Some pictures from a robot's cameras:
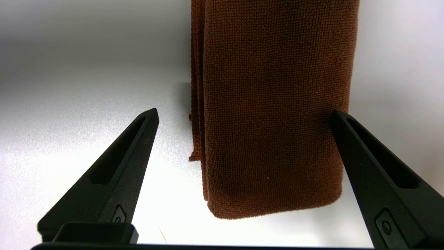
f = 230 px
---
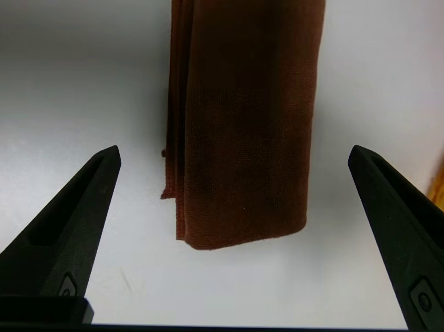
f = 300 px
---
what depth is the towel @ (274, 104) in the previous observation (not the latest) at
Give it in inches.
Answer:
The depth is 5.1 inches.
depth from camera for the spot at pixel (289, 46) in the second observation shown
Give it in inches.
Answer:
I'd estimate 6.9 inches.
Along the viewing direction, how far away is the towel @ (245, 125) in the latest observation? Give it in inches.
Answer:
Roughly 7.2 inches.
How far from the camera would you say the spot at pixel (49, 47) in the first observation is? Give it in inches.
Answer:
The camera is 5.6 inches from the spot at pixel (49, 47) in the first observation.
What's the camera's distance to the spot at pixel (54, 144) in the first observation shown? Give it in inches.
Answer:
Roughly 6.3 inches.
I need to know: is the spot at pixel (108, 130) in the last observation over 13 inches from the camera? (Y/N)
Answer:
N
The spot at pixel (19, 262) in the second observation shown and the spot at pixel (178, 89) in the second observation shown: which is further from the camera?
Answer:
The spot at pixel (178, 89) in the second observation shown is deeper.
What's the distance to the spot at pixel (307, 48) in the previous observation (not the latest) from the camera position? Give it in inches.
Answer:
4.7 inches.
